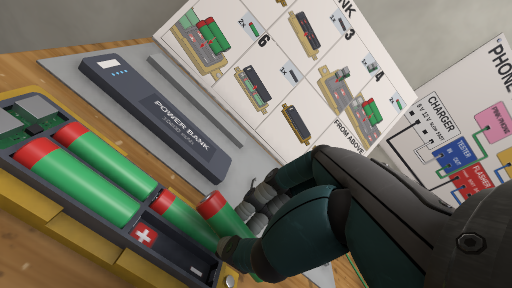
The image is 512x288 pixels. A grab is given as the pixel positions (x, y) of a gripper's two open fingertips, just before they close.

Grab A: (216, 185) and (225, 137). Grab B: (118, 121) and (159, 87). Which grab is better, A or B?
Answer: B

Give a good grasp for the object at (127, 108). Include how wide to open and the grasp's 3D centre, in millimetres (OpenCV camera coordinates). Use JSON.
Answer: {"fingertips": [[124, 130], [173, 99]], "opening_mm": 90, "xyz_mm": [-107, -33, 229]}

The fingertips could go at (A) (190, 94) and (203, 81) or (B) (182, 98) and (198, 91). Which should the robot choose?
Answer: B

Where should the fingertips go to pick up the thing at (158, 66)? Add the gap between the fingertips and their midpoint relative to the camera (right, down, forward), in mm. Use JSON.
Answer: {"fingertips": [[195, 115], [213, 101]], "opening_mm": 68, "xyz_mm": [-72, -52, 314]}

